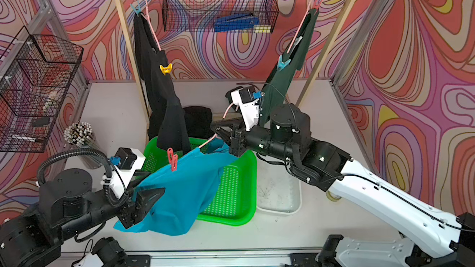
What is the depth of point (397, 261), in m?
0.496
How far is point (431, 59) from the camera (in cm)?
75.2
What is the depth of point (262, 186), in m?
0.910
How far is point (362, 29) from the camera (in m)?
1.039
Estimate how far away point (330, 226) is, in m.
0.849
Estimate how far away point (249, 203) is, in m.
0.784
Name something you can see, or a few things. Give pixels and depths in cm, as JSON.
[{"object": "black t-shirt", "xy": [170, 125], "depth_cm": 68.1}, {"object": "pine cone", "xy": [69, 133], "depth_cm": 82.3}]
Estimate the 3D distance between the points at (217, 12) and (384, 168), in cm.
84.5
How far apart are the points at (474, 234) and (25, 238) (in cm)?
68.3
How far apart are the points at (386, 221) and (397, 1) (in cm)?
79.2
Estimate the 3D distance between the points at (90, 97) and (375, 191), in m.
1.098
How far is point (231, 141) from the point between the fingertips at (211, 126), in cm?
7.0
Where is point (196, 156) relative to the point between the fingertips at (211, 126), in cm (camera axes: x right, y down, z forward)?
-3.8, 7.2, -1.2
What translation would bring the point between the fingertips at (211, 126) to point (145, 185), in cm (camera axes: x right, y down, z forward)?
-14.7, 12.1, -8.5
